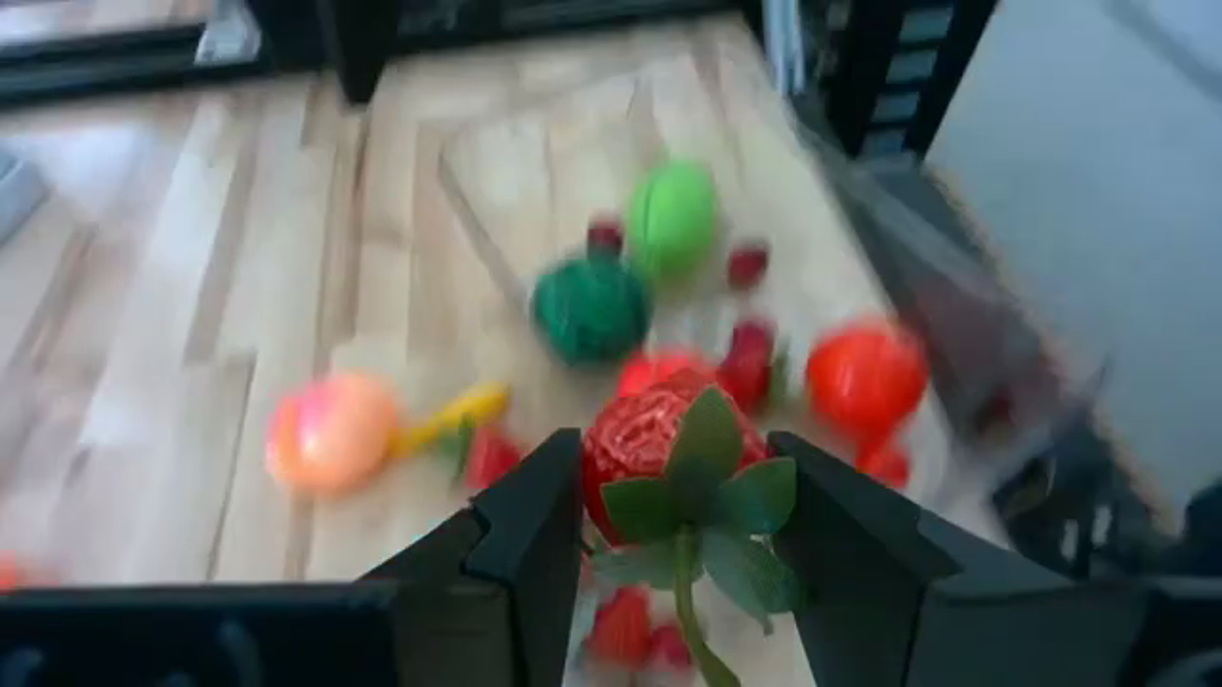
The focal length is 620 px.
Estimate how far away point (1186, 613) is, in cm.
3.5
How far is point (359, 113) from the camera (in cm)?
47.6
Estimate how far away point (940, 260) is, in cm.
37.0
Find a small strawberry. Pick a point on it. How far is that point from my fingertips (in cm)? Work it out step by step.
Where the fingertips would meet: at (673, 457), depth ≈ 11.0 cm
Small strawberry: at (617, 642), depth ≈ 24.2 cm
Ahead = object depth - fingertip depth = 24.2 - 11.0 = 13.2 cm
Right of the fingertips ≈ -1.0 cm
Down from the fingertips ≈ 9.6 cm
Total distance = √(ahead² + right² + down²) = √(13.2² + (-1.0)² + 9.6²) = 16.4 cm
